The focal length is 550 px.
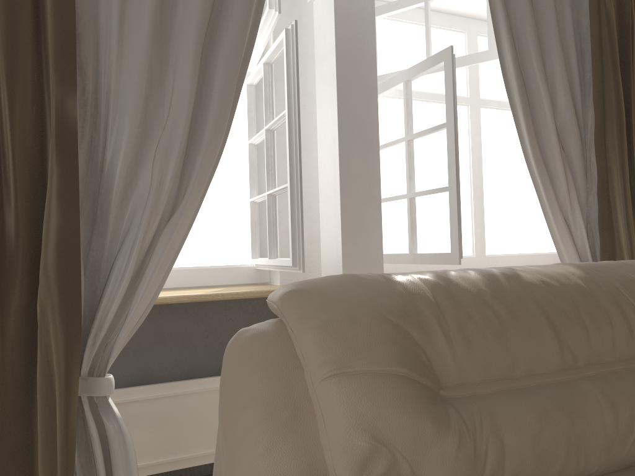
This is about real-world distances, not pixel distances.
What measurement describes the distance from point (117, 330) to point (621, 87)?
2.21 m

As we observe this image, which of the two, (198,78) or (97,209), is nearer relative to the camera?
(97,209)

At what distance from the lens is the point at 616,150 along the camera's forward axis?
231 centimetres

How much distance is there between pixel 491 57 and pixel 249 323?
1647 mm

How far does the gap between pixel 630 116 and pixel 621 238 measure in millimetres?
540

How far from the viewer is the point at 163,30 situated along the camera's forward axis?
5.47 ft

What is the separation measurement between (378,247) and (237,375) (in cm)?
130

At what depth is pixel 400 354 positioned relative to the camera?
1.05 m

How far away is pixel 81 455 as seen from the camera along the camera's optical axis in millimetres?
1566

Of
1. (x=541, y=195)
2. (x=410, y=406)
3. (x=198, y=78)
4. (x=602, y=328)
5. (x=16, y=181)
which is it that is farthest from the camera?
(x=541, y=195)

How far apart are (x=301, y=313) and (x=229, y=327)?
1.37m

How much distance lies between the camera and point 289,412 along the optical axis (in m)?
1.04

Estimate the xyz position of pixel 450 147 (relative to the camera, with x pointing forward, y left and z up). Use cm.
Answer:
(230, -56, 38)

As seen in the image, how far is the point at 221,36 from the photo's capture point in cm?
175

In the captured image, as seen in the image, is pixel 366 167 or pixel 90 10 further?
pixel 366 167

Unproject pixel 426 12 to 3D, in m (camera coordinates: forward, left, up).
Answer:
(2.72, -0.54, 1.11)

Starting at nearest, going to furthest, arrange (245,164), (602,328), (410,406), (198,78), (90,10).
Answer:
(410,406) < (602,328) < (90,10) < (198,78) < (245,164)

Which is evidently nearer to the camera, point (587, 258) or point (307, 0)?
point (587, 258)

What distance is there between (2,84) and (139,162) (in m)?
0.40

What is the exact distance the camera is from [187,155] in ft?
5.63

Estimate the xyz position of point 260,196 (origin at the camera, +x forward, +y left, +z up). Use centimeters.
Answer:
(239, 25, 18)

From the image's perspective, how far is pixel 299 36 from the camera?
104 inches

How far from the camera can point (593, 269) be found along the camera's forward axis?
59.8 inches
